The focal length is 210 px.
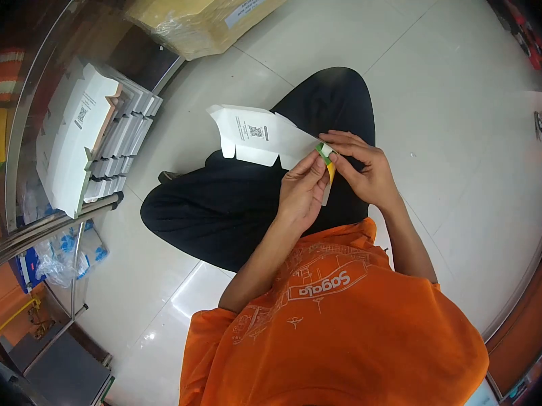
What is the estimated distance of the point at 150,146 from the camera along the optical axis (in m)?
0.588

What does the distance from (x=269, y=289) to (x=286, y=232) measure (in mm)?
119

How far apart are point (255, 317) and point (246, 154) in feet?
1.161

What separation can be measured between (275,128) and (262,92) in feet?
0.710

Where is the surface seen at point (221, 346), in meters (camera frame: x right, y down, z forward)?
(-0.069, 0.202, 0.235)

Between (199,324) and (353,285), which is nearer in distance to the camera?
(353,285)

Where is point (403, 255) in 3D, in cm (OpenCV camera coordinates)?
(22.5, 8.9, 29.3)

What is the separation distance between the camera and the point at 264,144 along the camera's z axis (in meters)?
0.451

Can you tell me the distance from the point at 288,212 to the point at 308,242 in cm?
14.3

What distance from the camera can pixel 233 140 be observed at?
470 mm

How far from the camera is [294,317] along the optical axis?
0.225 m

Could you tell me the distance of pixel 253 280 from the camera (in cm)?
33.5

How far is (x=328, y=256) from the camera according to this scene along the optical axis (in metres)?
0.296

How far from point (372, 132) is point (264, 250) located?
0.331 metres

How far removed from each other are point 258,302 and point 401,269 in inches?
10.41

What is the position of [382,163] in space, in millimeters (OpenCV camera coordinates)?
(153, -54, 252)

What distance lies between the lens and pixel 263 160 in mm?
473

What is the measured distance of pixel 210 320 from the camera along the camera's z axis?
0.315m

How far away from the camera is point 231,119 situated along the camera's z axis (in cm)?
40.9
